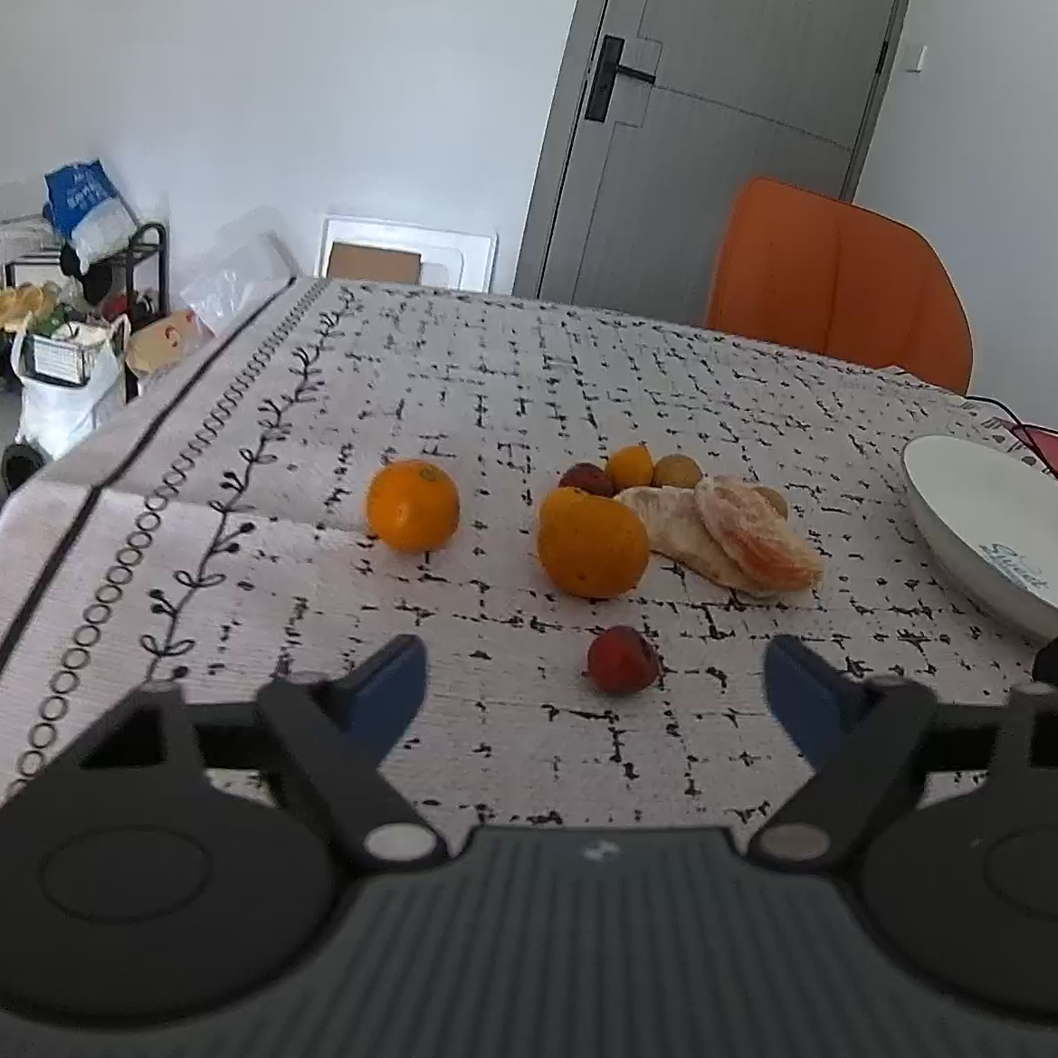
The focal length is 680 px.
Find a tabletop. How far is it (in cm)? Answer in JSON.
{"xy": [471, 389], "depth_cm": 39.8}
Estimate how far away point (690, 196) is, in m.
1.693
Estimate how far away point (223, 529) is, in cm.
24.1
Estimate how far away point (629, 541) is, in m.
0.257
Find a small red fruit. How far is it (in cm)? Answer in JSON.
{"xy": [622, 661], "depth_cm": 21.9}
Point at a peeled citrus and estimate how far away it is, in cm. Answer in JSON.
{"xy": [733, 534], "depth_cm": 28.3}
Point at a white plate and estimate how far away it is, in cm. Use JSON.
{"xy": [1031, 548], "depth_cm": 39.0}
